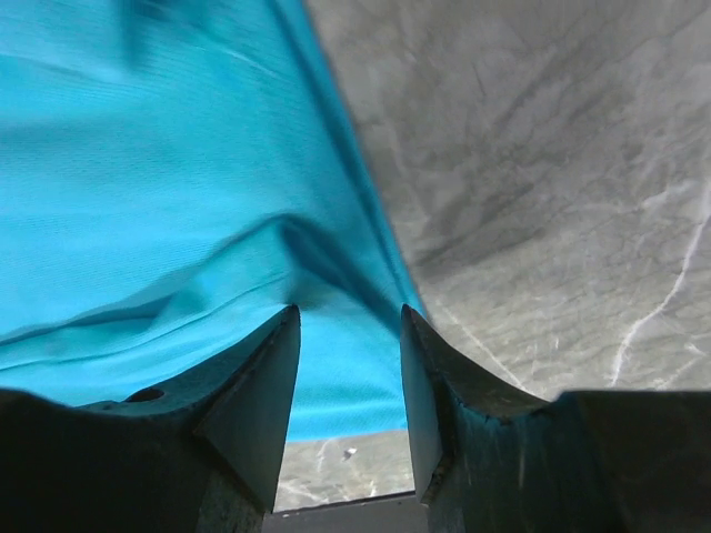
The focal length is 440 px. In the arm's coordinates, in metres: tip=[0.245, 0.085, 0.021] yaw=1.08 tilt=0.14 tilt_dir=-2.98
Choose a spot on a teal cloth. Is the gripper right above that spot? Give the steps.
Teal cloth: at (189, 194)
Going straight down, the gripper lands at: (352, 297)
Offset right in the image: about -0.048 m
Offset up in the image: about 0.041 m
Image right, in the arm's axes = (cos(yaw), sin(yaw)) = (cos(1.08), sin(1.08)) = (0.471, 0.882)
Image up, in the arm's axes = (-sin(yaw), cos(yaw)) = (-0.882, 0.471)
Move = offset right * image right + offset up * image up = -0.048 * (0.471, 0.882) + 0.041 * (-0.882, 0.471) = (-0.059, -0.023) m
Goal = tip + move = (0.245, 0.085) + (-0.059, -0.023) = (0.186, 0.062) m
Length of the move = sqrt((-0.059)^2 + (-0.023)^2) = 0.063 m
Lined up (within 0.02 m)? 0.063 >= 0.02, so no
